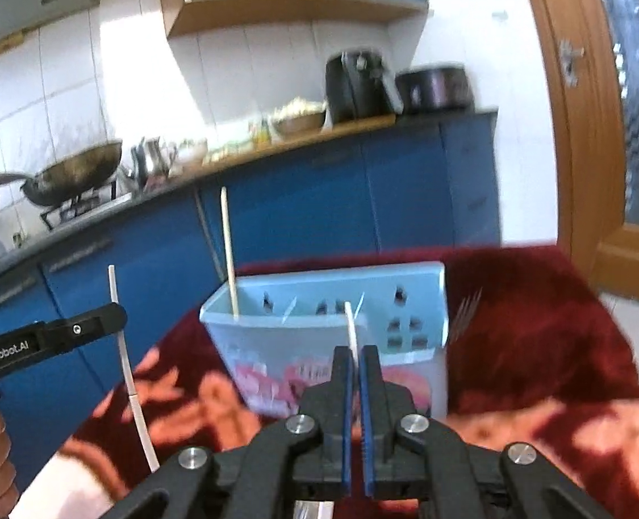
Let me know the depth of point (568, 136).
Close to 1036 millimeters.
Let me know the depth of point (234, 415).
Close to 298 millimeters.
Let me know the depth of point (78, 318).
Close to 168 millimeters.
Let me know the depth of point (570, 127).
Close to 1011 millimeters.
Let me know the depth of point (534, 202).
Close to 1286 millimeters.
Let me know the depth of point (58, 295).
Close to 571 millimeters.
